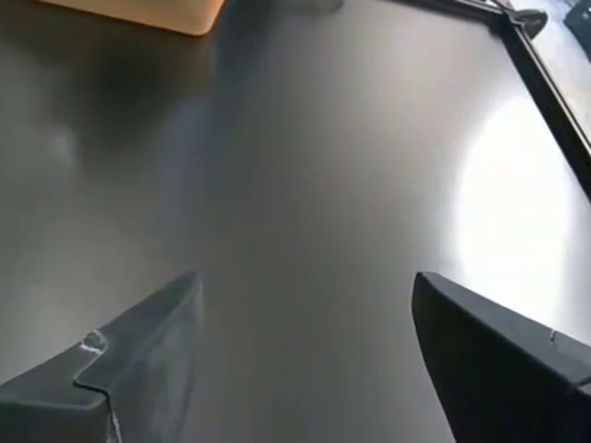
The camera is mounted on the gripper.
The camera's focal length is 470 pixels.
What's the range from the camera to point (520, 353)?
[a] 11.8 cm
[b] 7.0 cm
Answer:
b
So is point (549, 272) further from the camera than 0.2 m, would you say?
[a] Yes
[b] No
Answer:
a
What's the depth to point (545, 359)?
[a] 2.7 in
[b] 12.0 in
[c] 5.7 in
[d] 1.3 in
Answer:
a
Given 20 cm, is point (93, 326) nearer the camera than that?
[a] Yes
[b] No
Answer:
b
